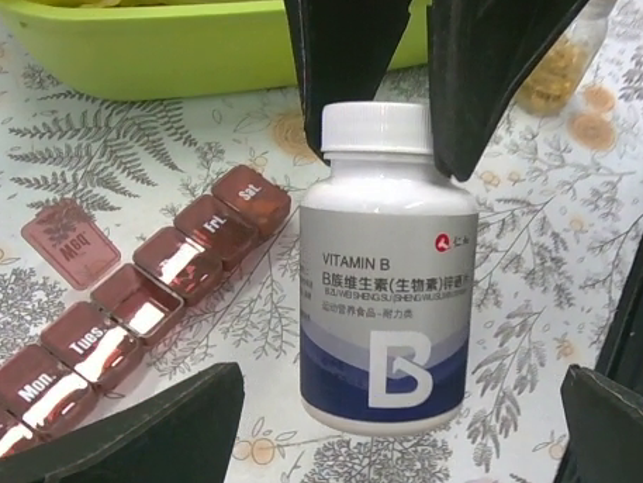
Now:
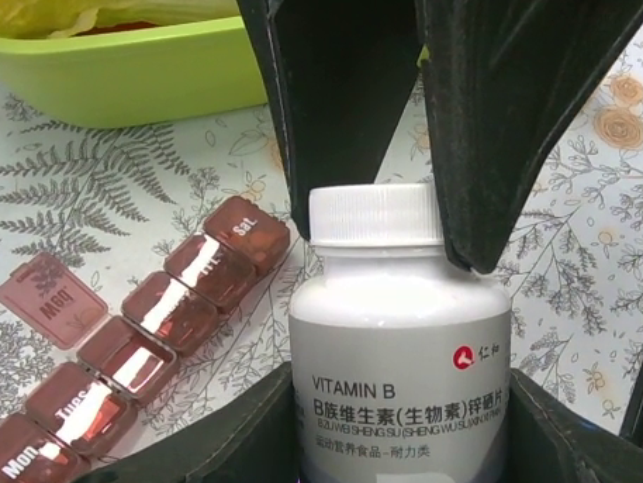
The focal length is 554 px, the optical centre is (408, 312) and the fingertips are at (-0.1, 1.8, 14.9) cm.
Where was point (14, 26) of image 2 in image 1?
out of view
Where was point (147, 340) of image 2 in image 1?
[156, 286]
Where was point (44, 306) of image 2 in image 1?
[63, 247]
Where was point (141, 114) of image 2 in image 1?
[154, 89]
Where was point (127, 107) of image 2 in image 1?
[142, 81]
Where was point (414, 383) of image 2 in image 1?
[405, 259]
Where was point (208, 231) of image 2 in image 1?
[215, 194]
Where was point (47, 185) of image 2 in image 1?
[61, 148]
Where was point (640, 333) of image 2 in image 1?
[606, 309]
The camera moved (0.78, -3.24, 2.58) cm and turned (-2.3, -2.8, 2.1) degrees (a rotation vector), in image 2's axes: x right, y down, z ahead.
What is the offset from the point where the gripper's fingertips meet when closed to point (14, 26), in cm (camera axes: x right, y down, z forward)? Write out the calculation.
Same point in image 1: out of view, so can't triangulate
Depth by eye ≈ 25.0 cm
Right of the camera ≈ -18.0 cm
Down from the camera ≈ -13.1 cm
Offset = (right, down, depth) - fingertips = (-18.0, -13.1, 25.0) - (-0.1, 1.8, 14.9) = (-17.9, -14.9, 10.1) cm
If I closed now, would that point be between the fingertips? no
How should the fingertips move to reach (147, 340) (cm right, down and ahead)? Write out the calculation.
Same point in image 1: (156, 286)
Lens distortion: small
With the camera's turn undone = (156, 286) rotated by (2.3, 2.8, -2.1) degrees = (186, 273)
Disparity in y = 273 - 340 = -67 px
Pixels from centre = 273 - 312 = -39 px
Depth = (focal length * move down - pixels from centre * move ahead) / disparity = (554 * (-3.24) - (-39) * 2.58) / (-67) = (-1794.96 - (-100.62)) / (-67) = -1694.34 / (-67) = 25.3 cm
Right of the camera = (x - centre x) * depth / focal length = (147 - 408) * 25.3 / 554 = -11.9 cm
Down from the camera = (y - centre y) * depth / focal length = (340 - 312) * 25.3 / 554 = 1.3 cm
Offset = (right, down, depth) - fingertips = (-11.9, 1.3, 25.3) - (-0.1, 1.8, 14.9) = (-11.8, -0.5, 10.4) cm
If I closed now, would that point be between the fingertips? no
